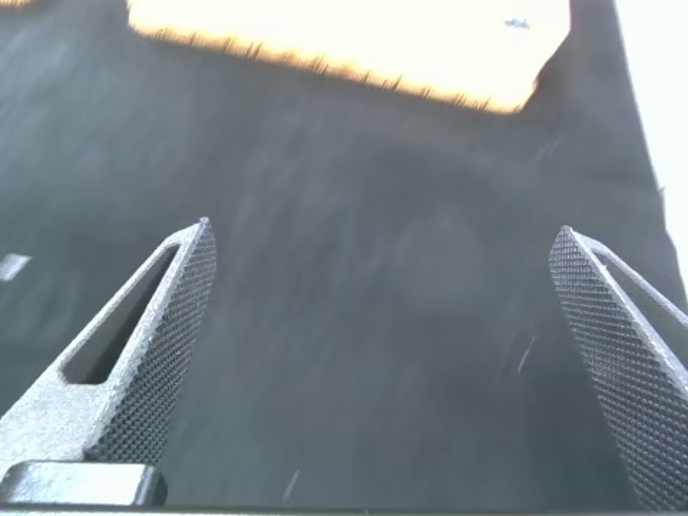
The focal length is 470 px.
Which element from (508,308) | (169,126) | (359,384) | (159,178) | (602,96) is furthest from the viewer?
(602,96)

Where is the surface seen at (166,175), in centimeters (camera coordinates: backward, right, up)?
(-37.0, -14.0, 6.5)

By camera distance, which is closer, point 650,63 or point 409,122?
point 409,122

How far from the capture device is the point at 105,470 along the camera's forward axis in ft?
0.222

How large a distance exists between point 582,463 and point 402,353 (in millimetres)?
135

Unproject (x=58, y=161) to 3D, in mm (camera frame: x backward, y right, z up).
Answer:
(-365, -224, 76)

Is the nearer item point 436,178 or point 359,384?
point 359,384

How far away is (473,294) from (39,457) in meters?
0.312

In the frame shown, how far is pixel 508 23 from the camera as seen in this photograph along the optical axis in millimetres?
443

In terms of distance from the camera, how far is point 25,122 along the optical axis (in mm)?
379

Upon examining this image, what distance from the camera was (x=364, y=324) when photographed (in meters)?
0.327

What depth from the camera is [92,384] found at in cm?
8.1

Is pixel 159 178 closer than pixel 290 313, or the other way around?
pixel 290 313

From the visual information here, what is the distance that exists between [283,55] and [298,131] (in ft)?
0.306

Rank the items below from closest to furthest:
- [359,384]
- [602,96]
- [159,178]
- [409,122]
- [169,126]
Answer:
[359,384]
[159,178]
[169,126]
[409,122]
[602,96]

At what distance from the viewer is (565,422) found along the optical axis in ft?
1.013

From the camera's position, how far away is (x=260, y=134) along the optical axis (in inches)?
15.75

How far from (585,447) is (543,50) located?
1.028 ft

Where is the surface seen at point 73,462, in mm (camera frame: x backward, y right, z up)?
(-69, -40, -30)

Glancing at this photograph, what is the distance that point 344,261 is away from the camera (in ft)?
1.145

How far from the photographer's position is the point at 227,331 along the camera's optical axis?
1.031ft

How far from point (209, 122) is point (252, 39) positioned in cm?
10.0

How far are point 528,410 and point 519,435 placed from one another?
0.018 m
